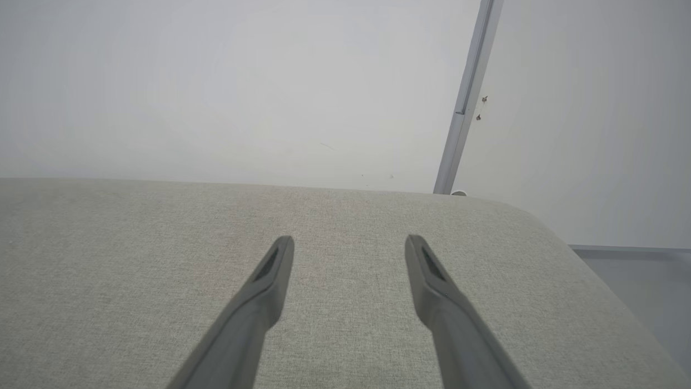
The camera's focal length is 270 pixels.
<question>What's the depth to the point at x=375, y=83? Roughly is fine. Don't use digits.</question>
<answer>Five hundred eleven millimetres.</answer>
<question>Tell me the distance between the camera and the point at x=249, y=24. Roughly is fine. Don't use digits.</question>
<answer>Four hundred forty-five millimetres.</answer>
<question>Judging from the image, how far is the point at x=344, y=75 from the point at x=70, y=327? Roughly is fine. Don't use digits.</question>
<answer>Four hundred eighty-seven millimetres.</answer>
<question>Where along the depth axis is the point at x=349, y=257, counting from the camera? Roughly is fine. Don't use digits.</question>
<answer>Two hundred eighty-nine millimetres.</answer>
